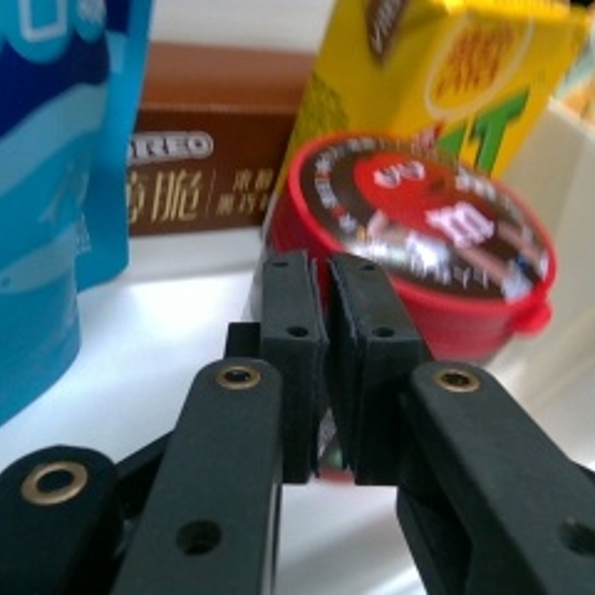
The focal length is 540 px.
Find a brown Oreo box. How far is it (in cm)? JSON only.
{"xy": [221, 92], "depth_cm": 18.1}
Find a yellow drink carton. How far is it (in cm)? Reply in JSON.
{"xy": [437, 73], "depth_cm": 14.0}
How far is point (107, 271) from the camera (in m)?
0.18
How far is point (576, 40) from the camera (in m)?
0.16
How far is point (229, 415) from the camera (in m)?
0.07
